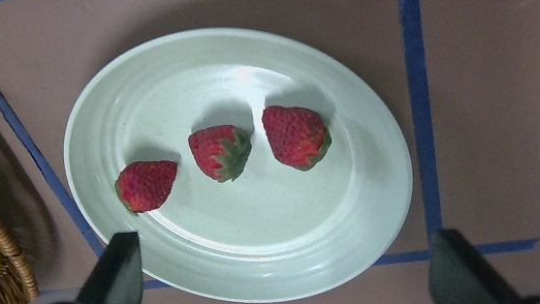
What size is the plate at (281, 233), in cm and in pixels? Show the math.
Actual size ≈ 19.1 cm
Endpoints: (65, 164), (410, 164)
Size in pixels = 410 - 65 = 345 px
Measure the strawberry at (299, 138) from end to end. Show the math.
Actual size ≈ 3.4 cm
Endpoints: (289, 107), (309, 169)
Size in pixels = √((309 - 289)² + (169 - 107)²) = 65 px
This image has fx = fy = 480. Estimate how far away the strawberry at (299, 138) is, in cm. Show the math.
Distance from the camera = focal length · actual size / size in pixels = 480 · 3.4 / 65 = 25.1 cm
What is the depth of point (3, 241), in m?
0.30
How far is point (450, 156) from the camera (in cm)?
27.6
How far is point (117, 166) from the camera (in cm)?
29.3
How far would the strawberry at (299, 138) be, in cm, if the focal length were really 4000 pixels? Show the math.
Distance from the camera = focal length · actual size / size in pixels = 4000 · 3.4 / 65 = 209.2 cm
